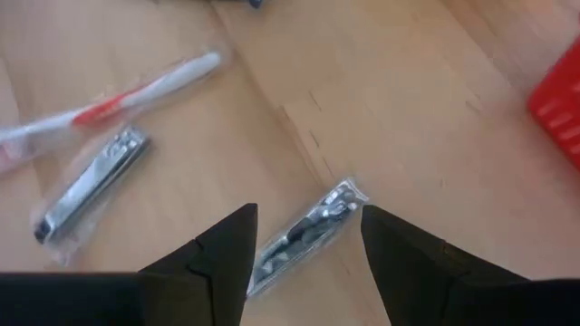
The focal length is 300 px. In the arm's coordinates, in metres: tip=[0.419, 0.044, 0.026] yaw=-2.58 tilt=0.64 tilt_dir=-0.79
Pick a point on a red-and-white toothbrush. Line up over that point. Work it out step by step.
Red-and-white toothbrush: at (101, 110)
Spot straight below the gripper: (319, 220)
Offset right in the image: about -0.124 m
Offset up in the image: about 0.062 m
Image right, in the arm's axes = (cos(yaw), sin(yaw)) = (cos(-2.58), sin(-2.58)) = (-0.846, -0.533)
Image up, in the arm's axes = (-sin(yaw), cos(yaw)) = (0.533, -0.846)
Move = offset right * image right + offset up * image up = -0.124 * (-0.846, -0.533) + 0.062 * (0.533, -0.846) = (0.138, 0.014) m
New position = tip + move = (0.419, 0.044) + (0.138, 0.014) = (0.557, 0.058) m
Length of the move = sqrt(0.138^2 + 0.014^2) = 0.139 m
Lined up before the move (within 0.02 m)? 0.139 >= 0.02, so no
